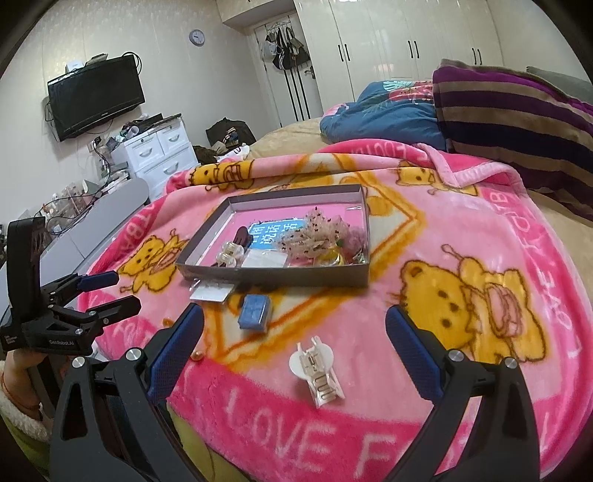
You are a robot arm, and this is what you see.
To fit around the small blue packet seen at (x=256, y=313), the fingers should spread 35mm.
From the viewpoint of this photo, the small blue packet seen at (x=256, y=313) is 249mm away.
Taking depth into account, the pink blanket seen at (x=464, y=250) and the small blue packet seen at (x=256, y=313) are 306mm apart.
